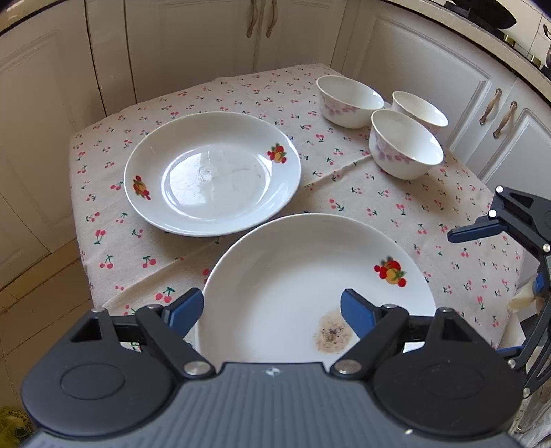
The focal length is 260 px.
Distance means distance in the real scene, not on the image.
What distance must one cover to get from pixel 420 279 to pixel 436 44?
0.795 m

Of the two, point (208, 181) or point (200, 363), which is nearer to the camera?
point (200, 363)

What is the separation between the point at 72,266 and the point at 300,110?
0.898 meters

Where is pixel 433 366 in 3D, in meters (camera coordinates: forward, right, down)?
(0.051, 0.043, 0.036)

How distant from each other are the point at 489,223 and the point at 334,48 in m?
0.961

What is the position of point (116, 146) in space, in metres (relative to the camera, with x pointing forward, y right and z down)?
(0.284, -0.209, -0.113)

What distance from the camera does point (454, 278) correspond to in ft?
0.762

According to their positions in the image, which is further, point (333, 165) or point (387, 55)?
point (387, 55)

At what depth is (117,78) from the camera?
44.6cm

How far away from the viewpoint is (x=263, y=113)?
0.354m

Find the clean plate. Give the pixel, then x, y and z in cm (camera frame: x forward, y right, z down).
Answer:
(211, 177), at (26.9, -6.6, -5.8)

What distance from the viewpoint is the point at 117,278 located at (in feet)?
0.644

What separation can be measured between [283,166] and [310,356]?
0.612 ft

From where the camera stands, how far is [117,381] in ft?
0.155

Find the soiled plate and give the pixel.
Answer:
(310, 276)

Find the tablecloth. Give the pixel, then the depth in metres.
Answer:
[378, 193], 0.290 metres

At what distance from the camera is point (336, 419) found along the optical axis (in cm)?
3.9

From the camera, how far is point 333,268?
0.198 meters

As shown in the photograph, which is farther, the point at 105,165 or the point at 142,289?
the point at 105,165

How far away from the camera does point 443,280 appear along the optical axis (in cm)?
23.1
